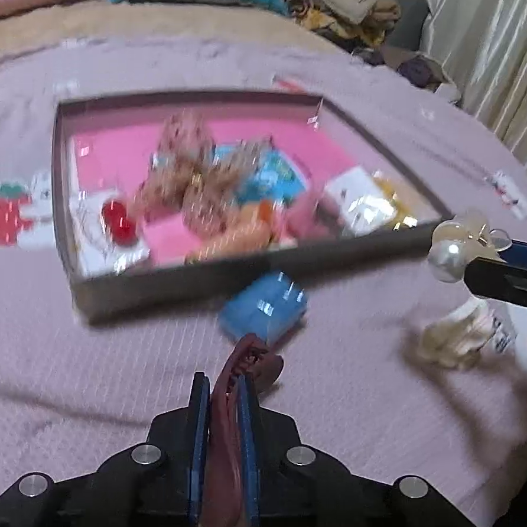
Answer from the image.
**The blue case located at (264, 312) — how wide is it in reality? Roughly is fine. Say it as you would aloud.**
Three centimetres.

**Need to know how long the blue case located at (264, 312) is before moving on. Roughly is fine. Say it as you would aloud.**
Five centimetres.

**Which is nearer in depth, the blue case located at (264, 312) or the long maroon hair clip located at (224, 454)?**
The long maroon hair clip.

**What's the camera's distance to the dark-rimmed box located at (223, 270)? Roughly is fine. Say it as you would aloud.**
Twenty centimetres.

